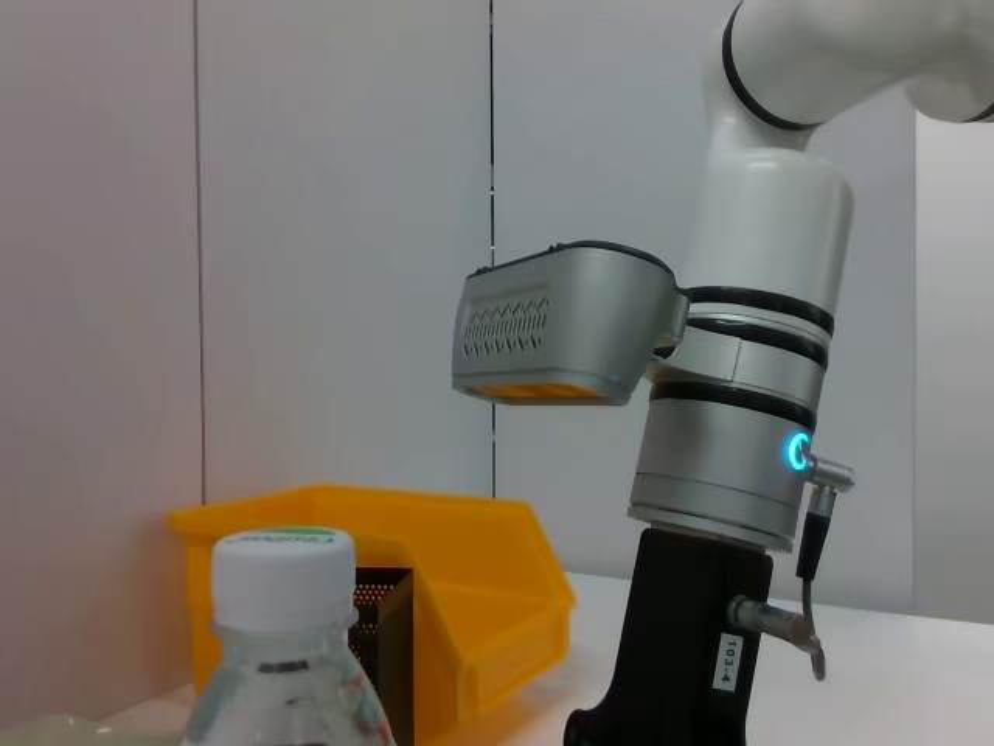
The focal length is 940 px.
Suppose the arm on whichever side of the frame is closer handles the bottle cap @ column 281, row 578. Is that the left-side arm? Yes.
Bucketing x into two bins where bin 0 is the right half, which does the bottle cap @ column 281, row 578 fall in, column 0 or column 1? Column 1.
